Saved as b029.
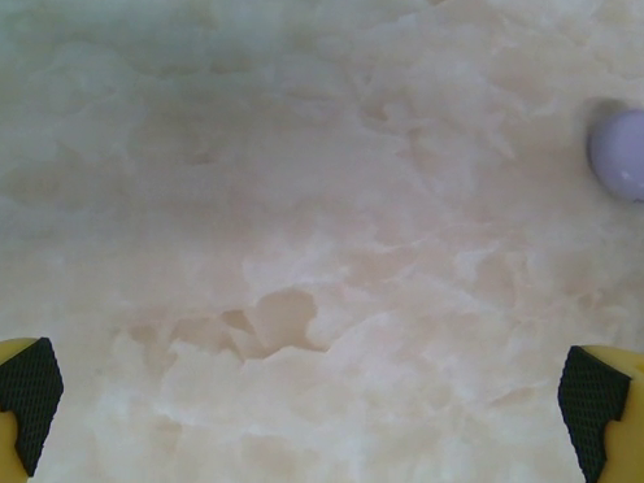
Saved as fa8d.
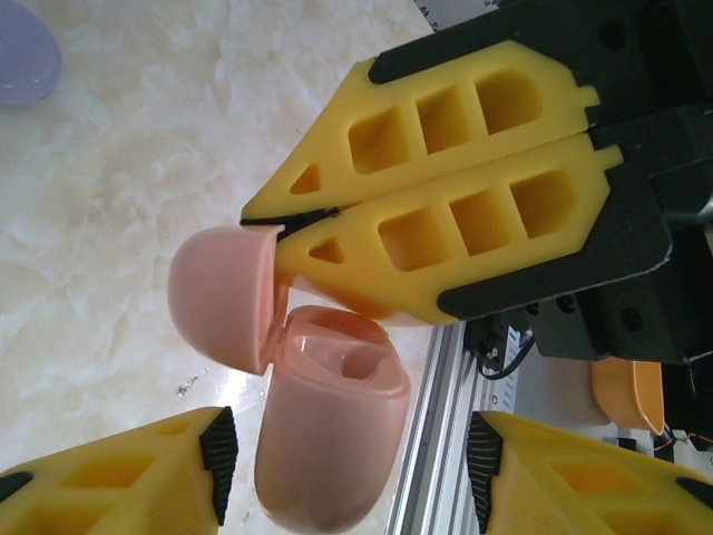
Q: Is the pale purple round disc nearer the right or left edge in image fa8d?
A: Left
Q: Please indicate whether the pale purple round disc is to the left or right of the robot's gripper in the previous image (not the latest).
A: Right
